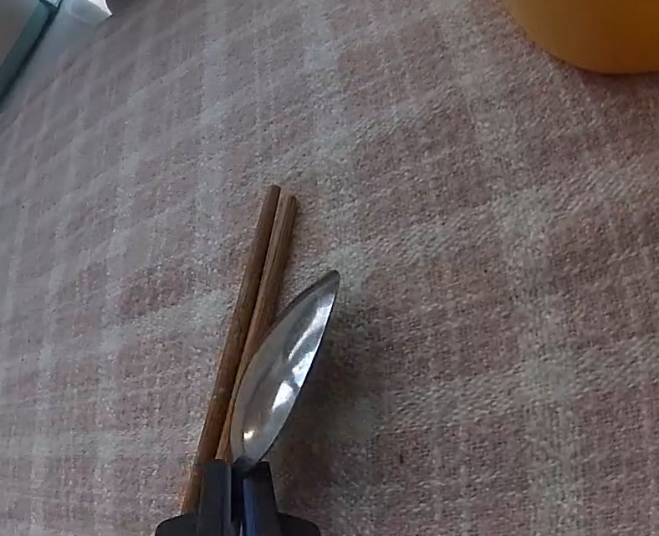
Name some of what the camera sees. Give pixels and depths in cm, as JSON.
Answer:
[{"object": "steel spoon", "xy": [285, 368], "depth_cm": 11.5}]

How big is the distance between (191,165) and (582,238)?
13.5 centimetres

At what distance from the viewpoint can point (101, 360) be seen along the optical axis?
6.88 inches

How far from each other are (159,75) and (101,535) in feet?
0.648

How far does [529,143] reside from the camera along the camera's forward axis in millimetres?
119

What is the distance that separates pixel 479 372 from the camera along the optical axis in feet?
0.355

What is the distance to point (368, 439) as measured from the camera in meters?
0.115

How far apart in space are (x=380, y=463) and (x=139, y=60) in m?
0.224

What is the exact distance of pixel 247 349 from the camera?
137 millimetres

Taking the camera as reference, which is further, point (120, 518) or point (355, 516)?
point (120, 518)

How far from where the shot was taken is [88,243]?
205 mm

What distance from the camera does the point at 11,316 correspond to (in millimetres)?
227

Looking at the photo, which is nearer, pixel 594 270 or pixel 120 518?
pixel 594 270

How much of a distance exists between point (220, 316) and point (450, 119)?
0.288ft

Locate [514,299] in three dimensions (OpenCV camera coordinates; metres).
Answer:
(0.042, 0.006, 0.110)

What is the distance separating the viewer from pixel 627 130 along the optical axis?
10.7 centimetres

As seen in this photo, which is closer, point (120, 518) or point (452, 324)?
point (452, 324)

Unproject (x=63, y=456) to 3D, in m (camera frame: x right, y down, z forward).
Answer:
(-0.101, 0.072, 0.170)
